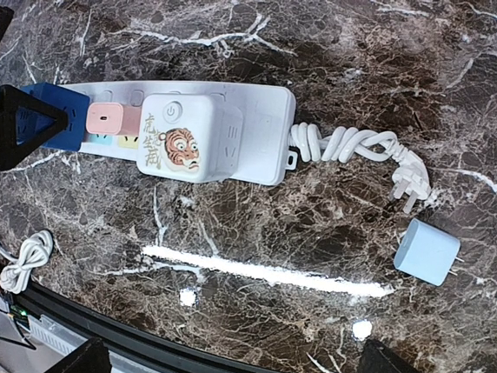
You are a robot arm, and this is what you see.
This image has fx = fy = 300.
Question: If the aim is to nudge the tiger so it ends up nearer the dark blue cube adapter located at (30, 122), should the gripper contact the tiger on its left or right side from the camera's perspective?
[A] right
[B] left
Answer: A

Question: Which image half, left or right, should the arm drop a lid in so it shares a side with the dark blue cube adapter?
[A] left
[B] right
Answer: A

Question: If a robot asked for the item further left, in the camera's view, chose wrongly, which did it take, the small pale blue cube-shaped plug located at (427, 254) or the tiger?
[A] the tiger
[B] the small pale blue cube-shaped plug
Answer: B

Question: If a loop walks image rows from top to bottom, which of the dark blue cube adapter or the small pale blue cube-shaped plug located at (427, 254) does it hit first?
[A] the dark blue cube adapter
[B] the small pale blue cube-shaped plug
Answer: A

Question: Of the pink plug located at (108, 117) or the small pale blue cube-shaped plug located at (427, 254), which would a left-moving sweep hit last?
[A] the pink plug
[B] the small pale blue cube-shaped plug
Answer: A

